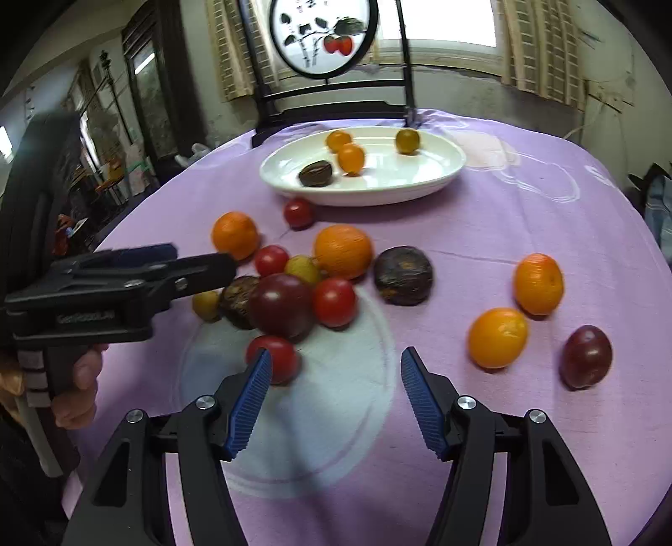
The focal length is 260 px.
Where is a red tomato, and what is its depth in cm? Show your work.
Position in the image: (334, 298)
Edges: (335, 277), (335, 327)
Apparent size = 327 − 277 = 50 px
Real size ≈ 3.1 cm
Depth = focal length × real size ÷ apparent size = 260 × 3.1 ÷ 50 = 16.1 cm
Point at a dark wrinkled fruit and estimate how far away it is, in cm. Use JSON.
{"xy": [402, 271], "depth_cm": 16.5}
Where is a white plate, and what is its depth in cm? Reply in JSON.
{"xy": [390, 177], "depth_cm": 28.9}
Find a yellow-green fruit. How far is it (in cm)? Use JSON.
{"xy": [299, 266], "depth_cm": 18.3}
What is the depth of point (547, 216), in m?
0.206
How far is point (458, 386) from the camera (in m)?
0.129
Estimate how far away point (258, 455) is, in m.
0.118
